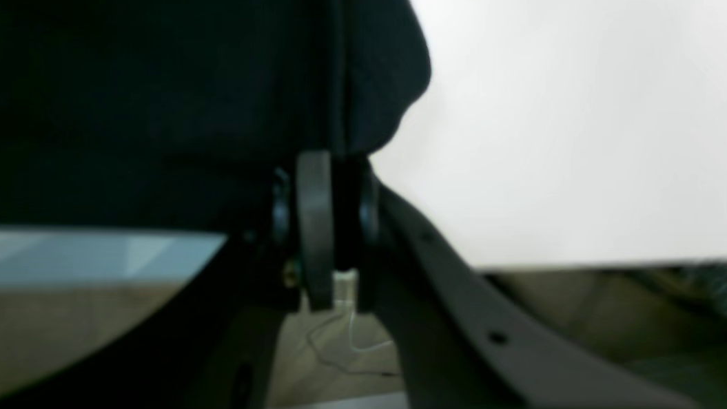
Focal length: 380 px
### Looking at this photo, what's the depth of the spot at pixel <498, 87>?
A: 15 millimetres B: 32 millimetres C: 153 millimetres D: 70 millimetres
C

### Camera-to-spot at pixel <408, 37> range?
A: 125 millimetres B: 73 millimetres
A

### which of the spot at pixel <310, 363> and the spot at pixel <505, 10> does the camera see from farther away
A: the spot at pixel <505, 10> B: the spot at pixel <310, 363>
B

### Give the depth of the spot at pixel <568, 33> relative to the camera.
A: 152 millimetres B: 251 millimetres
A

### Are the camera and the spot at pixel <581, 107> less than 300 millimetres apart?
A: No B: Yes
B

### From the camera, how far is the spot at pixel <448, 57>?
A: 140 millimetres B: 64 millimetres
A

